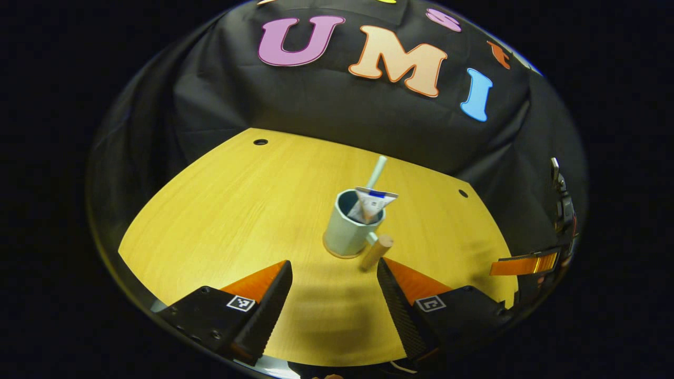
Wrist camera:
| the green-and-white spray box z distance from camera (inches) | Not in this picture. |
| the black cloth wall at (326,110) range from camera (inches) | 22 |
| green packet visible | No. |
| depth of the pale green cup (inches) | 9 |
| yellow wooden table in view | Yes. |
